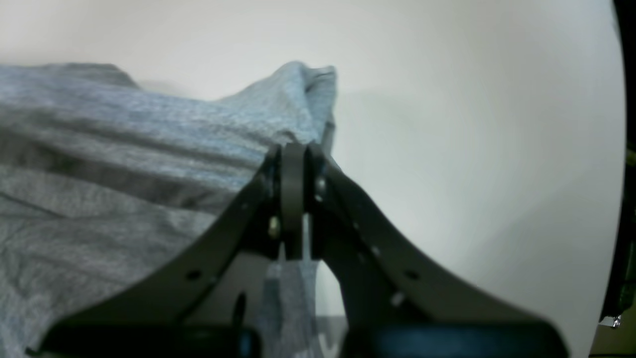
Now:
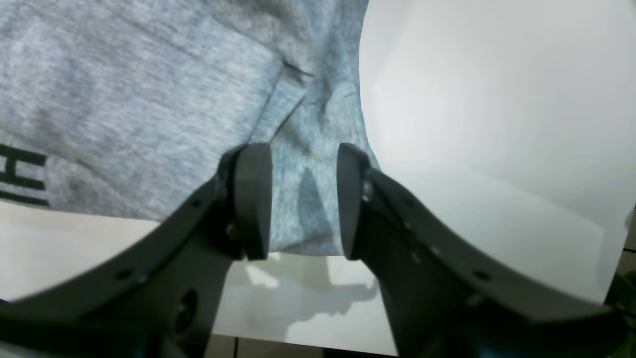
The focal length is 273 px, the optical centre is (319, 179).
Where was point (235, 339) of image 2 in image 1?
out of view
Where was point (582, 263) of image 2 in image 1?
out of view
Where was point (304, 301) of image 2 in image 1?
out of view
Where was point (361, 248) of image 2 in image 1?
on the gripper
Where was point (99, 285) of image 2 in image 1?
on the gripper
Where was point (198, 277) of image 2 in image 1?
on the gripper
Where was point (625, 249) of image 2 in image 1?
out of view
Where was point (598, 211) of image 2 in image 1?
out of view
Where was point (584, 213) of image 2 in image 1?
out of view
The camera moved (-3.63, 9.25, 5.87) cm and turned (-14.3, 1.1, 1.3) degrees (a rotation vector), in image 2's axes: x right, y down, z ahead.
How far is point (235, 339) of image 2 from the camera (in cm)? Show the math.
Same point in image 1: out of view, so can't triangulate
Depth ≈ 18.5 cm
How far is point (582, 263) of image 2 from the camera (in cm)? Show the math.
Same point in image 1: out of view, so can't triangulate
Depth ≈ 24.9 cm
